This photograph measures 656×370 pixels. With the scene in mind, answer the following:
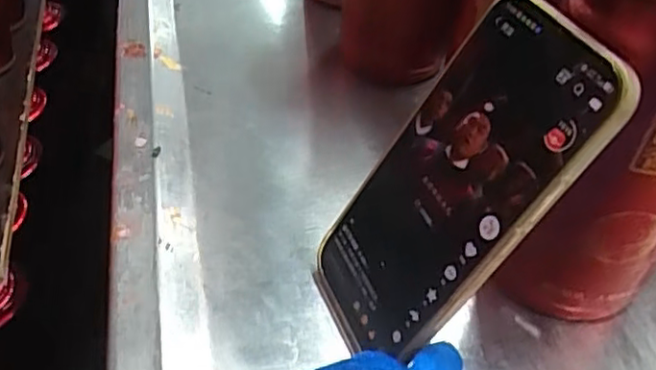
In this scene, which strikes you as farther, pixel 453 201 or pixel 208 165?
pixel 208 165

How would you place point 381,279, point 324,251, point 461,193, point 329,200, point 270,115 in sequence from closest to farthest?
point 461,193, point 381,279, point 324,251, point 329,200, point 270,115

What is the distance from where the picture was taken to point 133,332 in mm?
303

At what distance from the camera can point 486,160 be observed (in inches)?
10.35

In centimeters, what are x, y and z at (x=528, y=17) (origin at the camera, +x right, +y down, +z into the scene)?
(7.5, -6.3, 25.4)

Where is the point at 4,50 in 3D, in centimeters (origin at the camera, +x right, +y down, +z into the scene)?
(-34.8, -14.5, 69.3)

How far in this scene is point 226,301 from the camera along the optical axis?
0.33 metres

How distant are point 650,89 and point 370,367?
0.15 metres

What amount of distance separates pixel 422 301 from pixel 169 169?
184 mm

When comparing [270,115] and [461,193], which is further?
[270,115]

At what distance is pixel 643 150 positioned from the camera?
0.25 m

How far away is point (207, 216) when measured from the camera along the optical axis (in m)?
0.37

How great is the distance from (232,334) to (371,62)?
22.9 centimetres

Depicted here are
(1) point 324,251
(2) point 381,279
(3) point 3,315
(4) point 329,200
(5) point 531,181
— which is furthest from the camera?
(3) point 3,315

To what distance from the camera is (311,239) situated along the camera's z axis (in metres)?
0.36

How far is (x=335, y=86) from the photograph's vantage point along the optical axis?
0.48 meters

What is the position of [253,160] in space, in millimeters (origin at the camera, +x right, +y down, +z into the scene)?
(-46, -15, 404)

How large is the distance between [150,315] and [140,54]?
0.745 feet

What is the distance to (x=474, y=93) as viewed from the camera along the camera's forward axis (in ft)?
0.89

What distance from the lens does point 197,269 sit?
0.34 m

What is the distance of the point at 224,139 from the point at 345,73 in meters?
0.11

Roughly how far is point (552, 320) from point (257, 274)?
0.14 m

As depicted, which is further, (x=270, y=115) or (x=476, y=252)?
(x=270, y=115)
